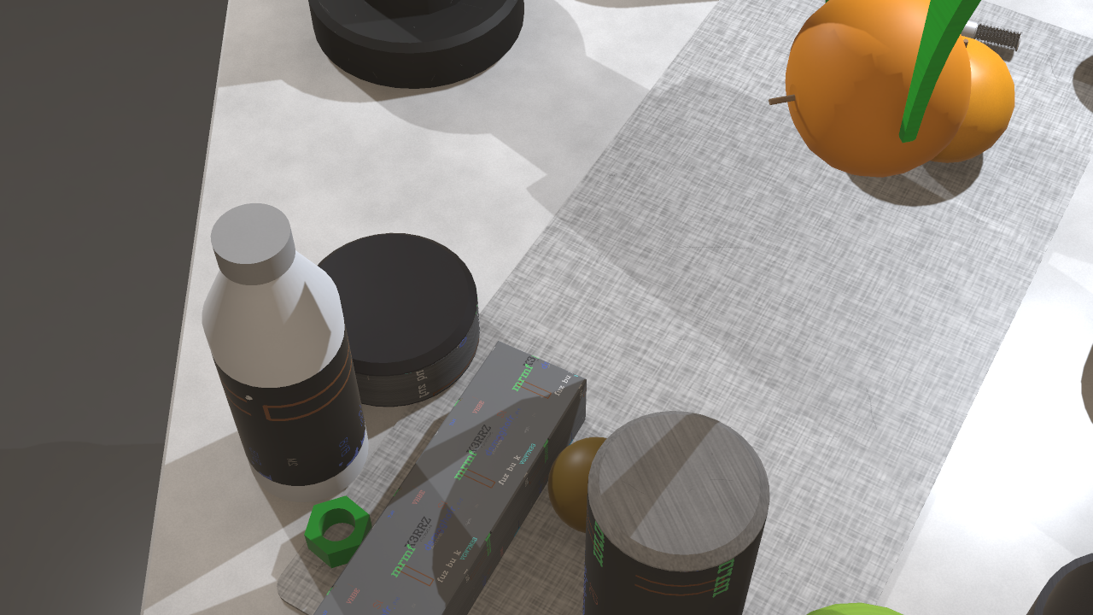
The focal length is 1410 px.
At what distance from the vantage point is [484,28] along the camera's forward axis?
785 millimetres

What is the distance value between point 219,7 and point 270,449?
5.499 feet

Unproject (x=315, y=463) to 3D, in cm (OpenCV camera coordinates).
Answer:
(-10.1, 6.8, 61.7)

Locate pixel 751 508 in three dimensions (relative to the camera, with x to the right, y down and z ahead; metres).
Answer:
(0.073, 0.072, 0.501)

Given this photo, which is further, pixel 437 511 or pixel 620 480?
pixel 437 511

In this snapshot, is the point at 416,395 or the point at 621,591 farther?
the point at 416,395

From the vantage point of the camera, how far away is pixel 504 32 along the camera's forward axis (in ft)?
2.626

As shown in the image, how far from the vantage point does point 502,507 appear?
0.599m

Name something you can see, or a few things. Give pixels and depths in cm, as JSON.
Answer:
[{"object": "can", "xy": [405, 315], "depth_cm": 66.1}]

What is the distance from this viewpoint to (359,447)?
25.16 inches

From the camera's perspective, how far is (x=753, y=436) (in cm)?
66.2

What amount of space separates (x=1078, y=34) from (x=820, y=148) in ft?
1.166

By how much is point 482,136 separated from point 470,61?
4.6 cm

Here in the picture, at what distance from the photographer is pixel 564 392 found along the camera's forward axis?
63.4cm

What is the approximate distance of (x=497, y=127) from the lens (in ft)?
2.574

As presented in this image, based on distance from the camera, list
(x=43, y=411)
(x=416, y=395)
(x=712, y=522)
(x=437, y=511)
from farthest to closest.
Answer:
(x=43, y=411) > (x=416, y=395) > (x=437, y=511) > (x=712, y=522)

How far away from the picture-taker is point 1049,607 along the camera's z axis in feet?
1.797

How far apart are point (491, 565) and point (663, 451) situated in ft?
0.434
